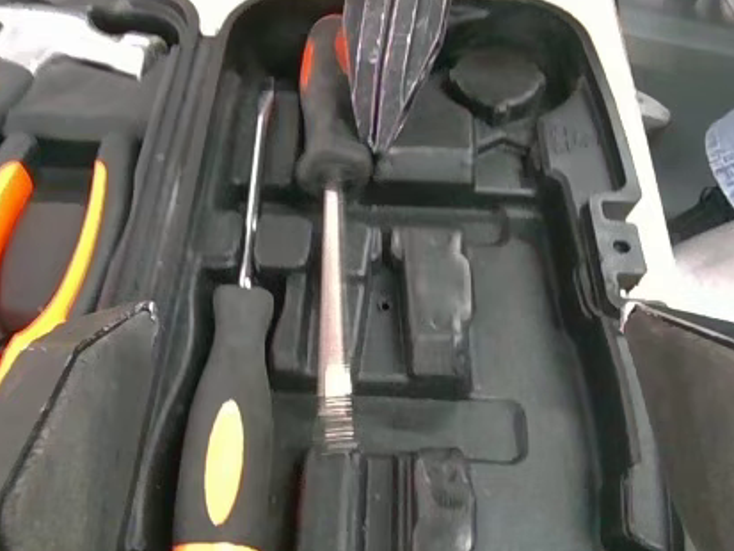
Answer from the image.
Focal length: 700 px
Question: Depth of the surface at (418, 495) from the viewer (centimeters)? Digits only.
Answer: 17.2

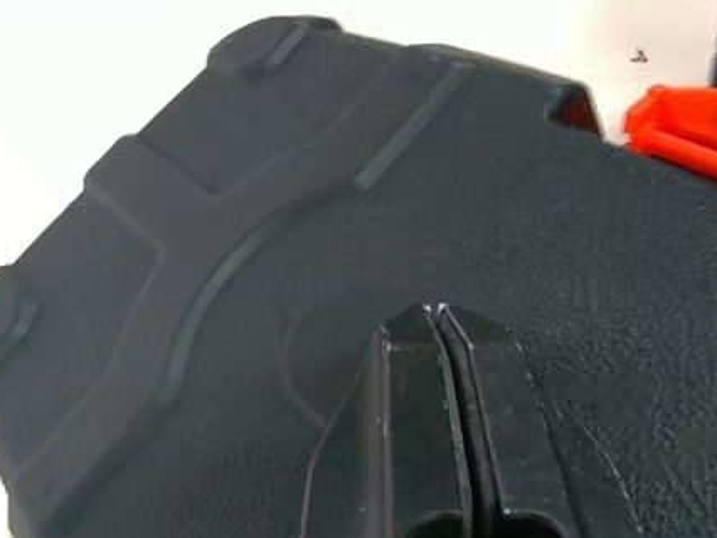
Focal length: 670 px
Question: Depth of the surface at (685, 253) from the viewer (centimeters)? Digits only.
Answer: 10.3

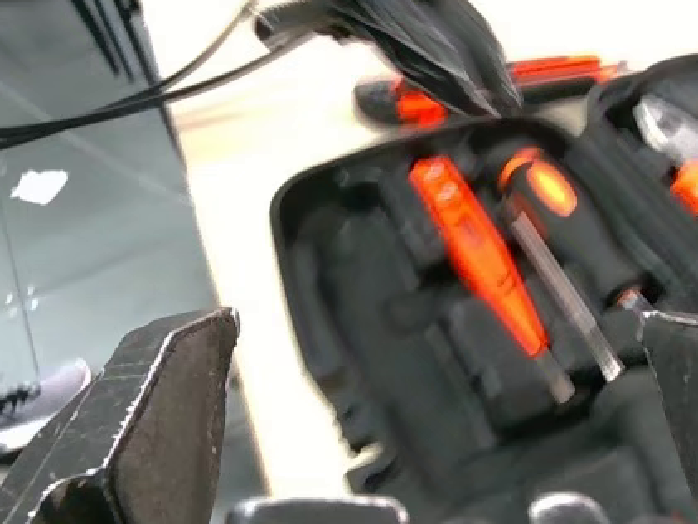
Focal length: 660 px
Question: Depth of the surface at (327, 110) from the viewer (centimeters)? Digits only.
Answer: 36.1

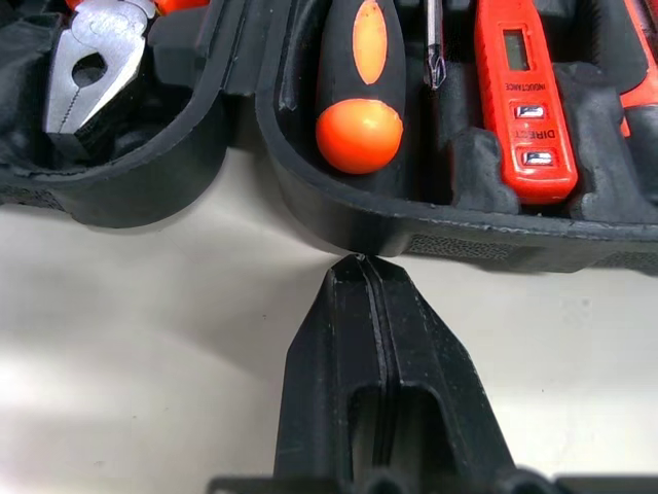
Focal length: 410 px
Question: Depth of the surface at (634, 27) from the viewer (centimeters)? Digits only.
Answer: 10.9

